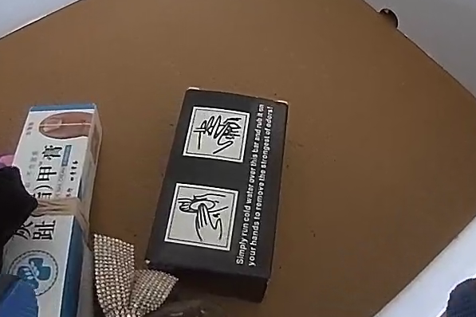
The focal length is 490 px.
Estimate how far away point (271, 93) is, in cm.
29.5
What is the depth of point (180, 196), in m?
0.213
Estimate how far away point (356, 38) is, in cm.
32.6
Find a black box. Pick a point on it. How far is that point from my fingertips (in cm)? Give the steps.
Where the fingertips would meet: pixel (242, 274), depth ≈ 12.9 cm
Black box: pixel (218, 197), depth ≈ 21.4 cm
Forward = object depth - fingertip depth = 21.4 - 12.9 = 8.5 cm
Right of the fingertips ≈ -0.9 cm
Down from the fingertips ≈ -1.1 cm
Straight-line distance = √(forward² + right² + down²) = √(8.5² + (-0.9)² + (-1.1)²) = 8.6 cm
